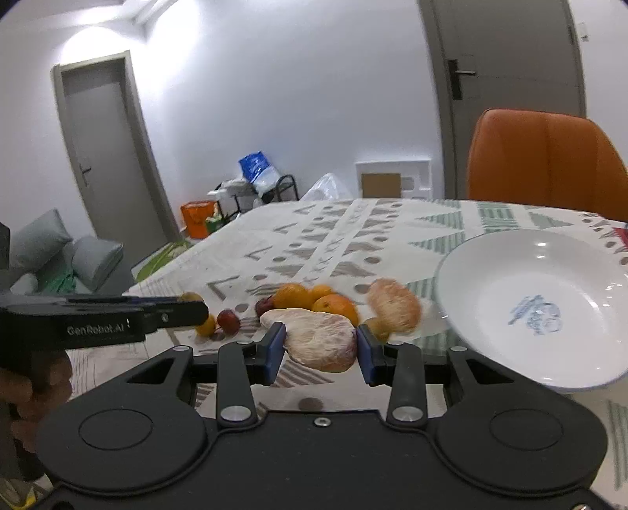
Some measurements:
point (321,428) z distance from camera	0.053 m.
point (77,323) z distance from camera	0.107 m.
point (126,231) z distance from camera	2.245 m.
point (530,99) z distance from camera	1.074 m.
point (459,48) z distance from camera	1.118 m.
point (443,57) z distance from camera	1.185 m.
